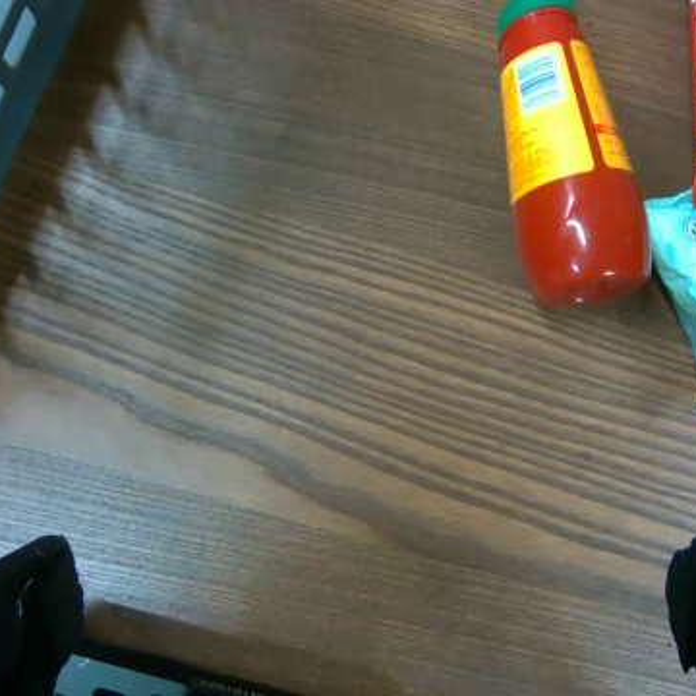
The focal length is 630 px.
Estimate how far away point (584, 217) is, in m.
0.284
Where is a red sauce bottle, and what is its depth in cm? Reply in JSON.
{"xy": [579, 203], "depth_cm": 28.4}
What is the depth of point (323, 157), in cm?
34.0
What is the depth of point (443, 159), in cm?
34.2
